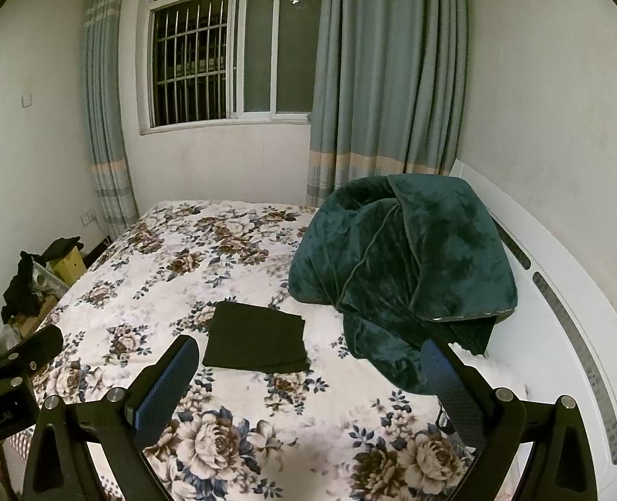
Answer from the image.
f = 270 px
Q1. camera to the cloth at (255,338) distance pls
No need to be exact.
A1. about 64 centimeters

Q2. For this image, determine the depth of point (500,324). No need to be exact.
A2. about 60 centimeters

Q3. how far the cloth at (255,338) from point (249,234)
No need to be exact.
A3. about 50 centimeters

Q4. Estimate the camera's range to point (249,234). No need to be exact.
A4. about 104 centimeters

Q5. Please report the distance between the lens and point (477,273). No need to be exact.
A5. about 57 centimeters

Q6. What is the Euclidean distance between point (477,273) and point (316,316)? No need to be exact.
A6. about 45 centimeters

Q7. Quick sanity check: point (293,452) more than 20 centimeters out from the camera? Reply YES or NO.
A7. YES

